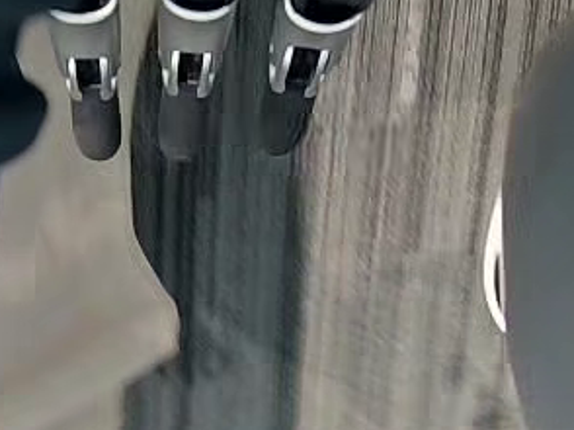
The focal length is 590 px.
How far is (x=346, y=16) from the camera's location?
0.128m

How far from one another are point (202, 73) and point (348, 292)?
0.536 metres

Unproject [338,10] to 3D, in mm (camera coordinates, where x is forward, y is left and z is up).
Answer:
(124, -9, 38)

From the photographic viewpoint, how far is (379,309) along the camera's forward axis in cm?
66.6

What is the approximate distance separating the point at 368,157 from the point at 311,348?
0.710 ft

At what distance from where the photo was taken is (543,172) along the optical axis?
4.81 inches

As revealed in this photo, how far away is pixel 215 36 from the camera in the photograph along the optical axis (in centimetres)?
14.4

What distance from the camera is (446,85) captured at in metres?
0.644

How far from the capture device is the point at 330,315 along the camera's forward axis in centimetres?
67.5

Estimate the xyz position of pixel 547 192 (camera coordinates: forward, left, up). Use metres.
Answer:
(0.122, -0.045, 0.003)

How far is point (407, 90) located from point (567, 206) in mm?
554

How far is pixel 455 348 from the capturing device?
659 millimetres

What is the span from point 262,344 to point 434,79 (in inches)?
12.86

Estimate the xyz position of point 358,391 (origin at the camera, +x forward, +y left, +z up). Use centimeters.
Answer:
(67.3, -7.8, -19.7)

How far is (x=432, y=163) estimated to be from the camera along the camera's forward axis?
0.651 m

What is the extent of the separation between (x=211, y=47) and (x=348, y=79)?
530 mm

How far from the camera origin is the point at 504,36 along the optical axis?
63.2 centimetres
